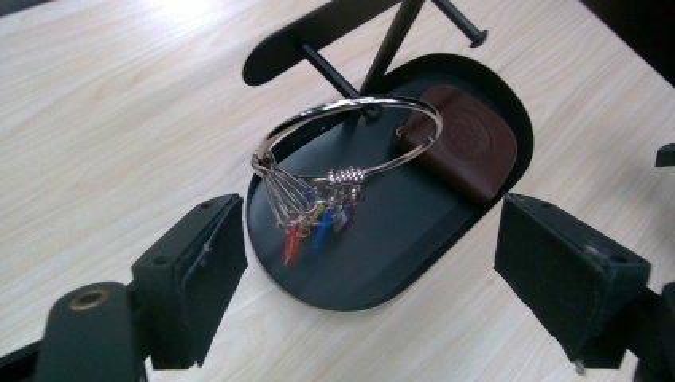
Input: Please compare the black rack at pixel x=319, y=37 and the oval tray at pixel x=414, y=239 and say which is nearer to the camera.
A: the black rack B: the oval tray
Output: A
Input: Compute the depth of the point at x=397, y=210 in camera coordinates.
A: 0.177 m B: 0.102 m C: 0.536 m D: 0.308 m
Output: D
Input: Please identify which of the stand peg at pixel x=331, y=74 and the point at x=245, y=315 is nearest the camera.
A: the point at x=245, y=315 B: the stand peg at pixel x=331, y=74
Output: B
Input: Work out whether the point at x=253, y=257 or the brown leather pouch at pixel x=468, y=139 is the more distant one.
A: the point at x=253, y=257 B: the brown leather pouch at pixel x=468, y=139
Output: B
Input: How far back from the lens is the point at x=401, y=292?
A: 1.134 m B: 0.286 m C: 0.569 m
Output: B
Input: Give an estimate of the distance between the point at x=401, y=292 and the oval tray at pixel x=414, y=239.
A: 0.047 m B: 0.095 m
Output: A
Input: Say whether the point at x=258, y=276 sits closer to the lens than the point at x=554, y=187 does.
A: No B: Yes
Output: B
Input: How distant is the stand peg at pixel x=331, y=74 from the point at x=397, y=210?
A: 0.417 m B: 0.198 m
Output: B
